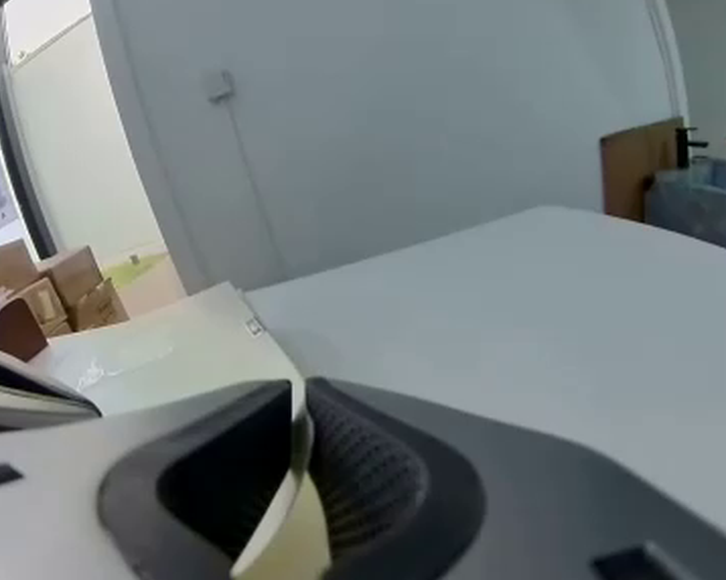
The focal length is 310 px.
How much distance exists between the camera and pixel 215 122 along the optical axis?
77.8 centimetres

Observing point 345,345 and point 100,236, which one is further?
point 100,236

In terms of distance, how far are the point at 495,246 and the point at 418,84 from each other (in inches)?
26.91

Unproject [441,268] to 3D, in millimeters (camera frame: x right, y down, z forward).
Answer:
(106, -27, 421)

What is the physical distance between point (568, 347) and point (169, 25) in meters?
1.215

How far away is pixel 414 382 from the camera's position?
25.7 centimetres

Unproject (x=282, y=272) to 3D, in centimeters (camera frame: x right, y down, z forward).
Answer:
(-27.2, -5.5, 102.4)

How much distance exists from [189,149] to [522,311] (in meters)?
0.980

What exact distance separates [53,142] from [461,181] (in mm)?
1882

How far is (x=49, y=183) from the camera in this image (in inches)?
39.24

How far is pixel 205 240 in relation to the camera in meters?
0.938

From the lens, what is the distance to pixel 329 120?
83.1cm

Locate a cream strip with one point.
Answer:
[274,546]

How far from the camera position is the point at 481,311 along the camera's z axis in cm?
31.7

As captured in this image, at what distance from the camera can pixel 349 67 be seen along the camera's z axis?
770 mm

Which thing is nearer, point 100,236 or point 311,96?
point 311,96

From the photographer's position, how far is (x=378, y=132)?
86.8cm
